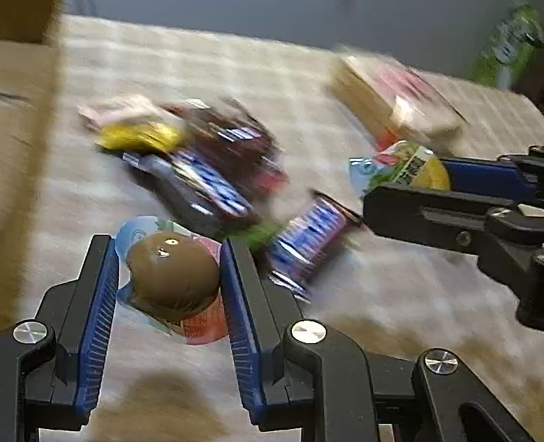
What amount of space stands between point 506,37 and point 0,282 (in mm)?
1080

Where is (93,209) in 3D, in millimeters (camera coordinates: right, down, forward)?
(-91, -5, 218)

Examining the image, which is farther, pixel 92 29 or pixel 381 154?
pixel 92 29

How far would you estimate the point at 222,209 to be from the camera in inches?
8.71

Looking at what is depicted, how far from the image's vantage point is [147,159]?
237 mm

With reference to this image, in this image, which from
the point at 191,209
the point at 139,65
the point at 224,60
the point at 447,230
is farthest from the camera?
the point at 224,60

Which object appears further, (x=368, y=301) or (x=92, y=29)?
(x=92, y=29)

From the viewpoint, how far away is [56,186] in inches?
8.58

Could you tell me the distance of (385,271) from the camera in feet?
0.850

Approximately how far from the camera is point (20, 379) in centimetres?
6.5

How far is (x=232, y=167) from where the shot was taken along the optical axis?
9.60 inches

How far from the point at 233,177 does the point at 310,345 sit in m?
0.171

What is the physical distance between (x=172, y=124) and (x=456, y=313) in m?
0.219

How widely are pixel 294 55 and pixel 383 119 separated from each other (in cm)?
12.3

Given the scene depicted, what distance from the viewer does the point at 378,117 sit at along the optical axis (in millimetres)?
339

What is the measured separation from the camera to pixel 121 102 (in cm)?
27.4

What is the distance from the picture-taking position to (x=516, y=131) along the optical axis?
464 millimetres

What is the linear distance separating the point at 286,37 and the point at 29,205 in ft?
2.432

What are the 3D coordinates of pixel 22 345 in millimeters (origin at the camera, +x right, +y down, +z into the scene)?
(-44, 25, 71)

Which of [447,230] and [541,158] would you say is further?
[541,158]

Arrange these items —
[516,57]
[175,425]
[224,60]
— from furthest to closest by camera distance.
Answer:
[516,57], [224,60], [175,425]

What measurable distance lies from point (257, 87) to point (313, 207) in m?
0.141

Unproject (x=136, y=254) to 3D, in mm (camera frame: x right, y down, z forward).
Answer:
(-36, 10, 116)
